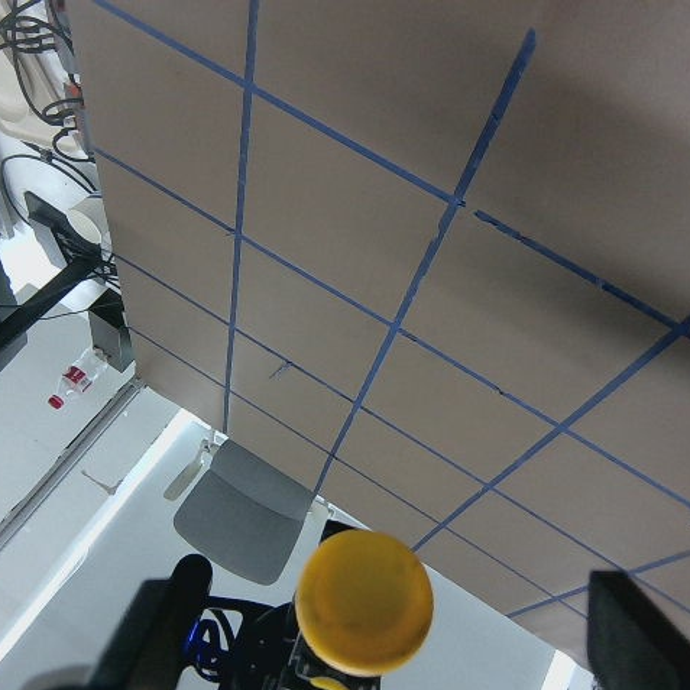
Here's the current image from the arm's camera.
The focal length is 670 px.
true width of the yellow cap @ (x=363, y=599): 4.3 centimeters
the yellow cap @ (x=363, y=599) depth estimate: 21.6 centimeters
